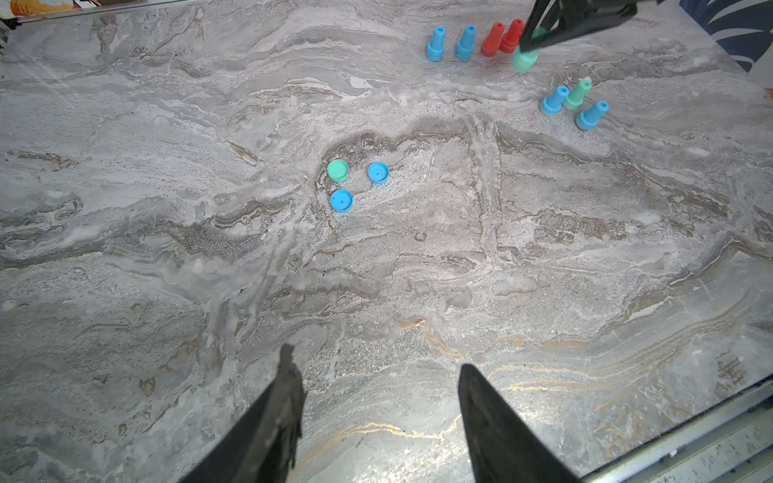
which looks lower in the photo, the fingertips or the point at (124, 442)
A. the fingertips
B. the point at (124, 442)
B. the point at (124, 442)
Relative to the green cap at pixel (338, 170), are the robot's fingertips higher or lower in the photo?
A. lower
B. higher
A. lower
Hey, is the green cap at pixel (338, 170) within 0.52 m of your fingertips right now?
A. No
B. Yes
B. Yes
